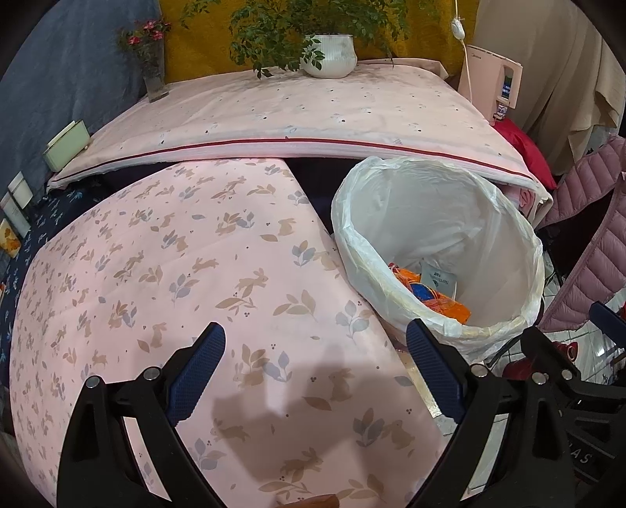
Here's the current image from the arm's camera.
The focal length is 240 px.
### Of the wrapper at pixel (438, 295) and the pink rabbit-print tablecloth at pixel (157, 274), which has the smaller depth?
the pink rabbit-print tablecloth

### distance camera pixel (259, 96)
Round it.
18 inches

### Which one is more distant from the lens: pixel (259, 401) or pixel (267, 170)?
pixel (267, 170)

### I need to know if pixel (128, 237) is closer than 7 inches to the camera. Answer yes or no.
no

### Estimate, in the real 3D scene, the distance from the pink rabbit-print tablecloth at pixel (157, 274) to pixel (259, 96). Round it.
17 inches

